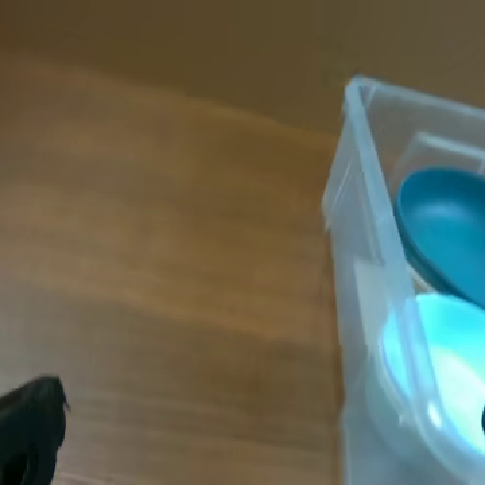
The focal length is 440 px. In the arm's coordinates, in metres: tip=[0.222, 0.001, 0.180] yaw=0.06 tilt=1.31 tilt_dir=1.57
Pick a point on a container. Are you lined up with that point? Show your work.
Container: pixel (412, 132)
Going straight down, the gripper lands: below the image
Offset right in the image ≈ 0.171 m
Offset up in the image ≈ 0.381 m
Image right, in the arm's axes = (cos(yaw), sin(yaw)) = (cos(0.06), sin(0.06)) = (0.998, 0.060)
Image up, in the arm's axes = (-sin(yaw), cos(yaw)) = (-0.060, 0.998)
Move = offset right × image right + offset up × image up = 0.171 × (0.998, 0.060) + 0.381 × (-0.060, 0.998) = (0.148, 0.390) m
Target = tip + move = (0.222, 0.001) + (0.148, 0.390) = (0.370, 0.391) m
Length of the move = √(0.148² + 0.390²) = 0.417 m
Lined up (within 0.02 m)? 0.417 ≥ 0.02, so no
